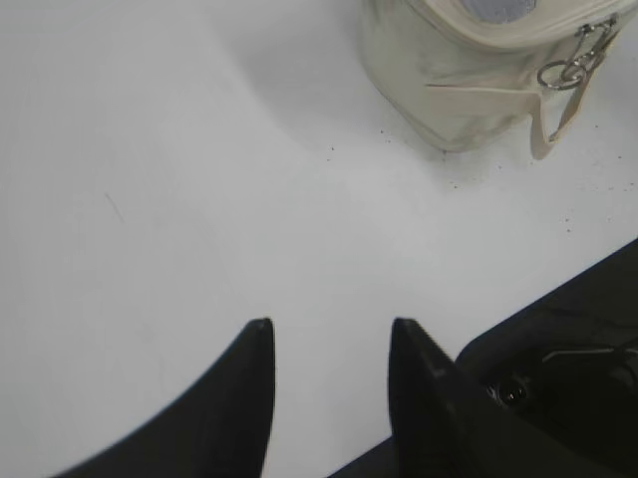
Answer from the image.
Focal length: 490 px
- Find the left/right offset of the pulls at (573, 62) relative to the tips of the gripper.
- For the pulls at (573, 62): 0.168 meters right.
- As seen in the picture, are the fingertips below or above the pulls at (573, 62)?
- In the picture, the fingertips are below the pulls at (573, 62).
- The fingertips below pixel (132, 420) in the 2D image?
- No.
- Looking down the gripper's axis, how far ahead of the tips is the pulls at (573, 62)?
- 0.255 meters ahead.
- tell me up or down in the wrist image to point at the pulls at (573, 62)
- Move the hand up.
